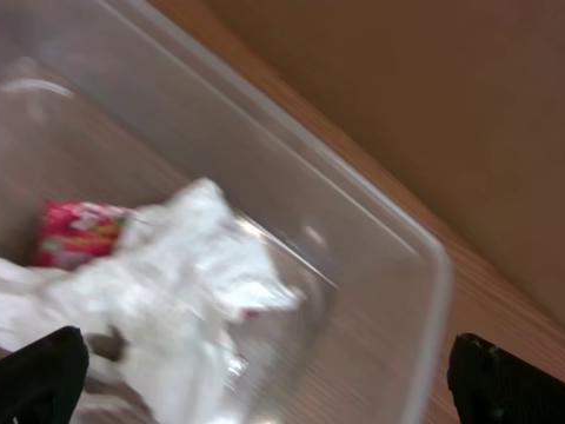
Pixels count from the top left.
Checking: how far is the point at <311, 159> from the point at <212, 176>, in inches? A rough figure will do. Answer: It's about 3 inches.
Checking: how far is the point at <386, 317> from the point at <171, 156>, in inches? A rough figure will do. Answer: It's about 8 inches.
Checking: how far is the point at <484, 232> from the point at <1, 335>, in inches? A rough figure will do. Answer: It's about 16 inches.
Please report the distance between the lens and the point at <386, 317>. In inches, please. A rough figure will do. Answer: Maybe 10 inches.
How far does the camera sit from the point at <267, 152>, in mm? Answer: The depth is 240 millimeters.
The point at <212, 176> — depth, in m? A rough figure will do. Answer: The point at <212, 176> sits about 0.28 meters away.
